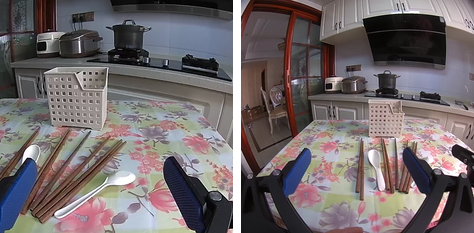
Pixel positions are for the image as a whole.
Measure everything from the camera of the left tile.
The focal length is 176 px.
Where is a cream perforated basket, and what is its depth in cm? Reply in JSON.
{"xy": [78, 98], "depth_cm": 41.9}
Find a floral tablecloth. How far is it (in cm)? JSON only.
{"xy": [156, 153], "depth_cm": 35.5}
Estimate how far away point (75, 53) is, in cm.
122.5
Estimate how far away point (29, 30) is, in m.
1.57
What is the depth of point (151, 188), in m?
0.27
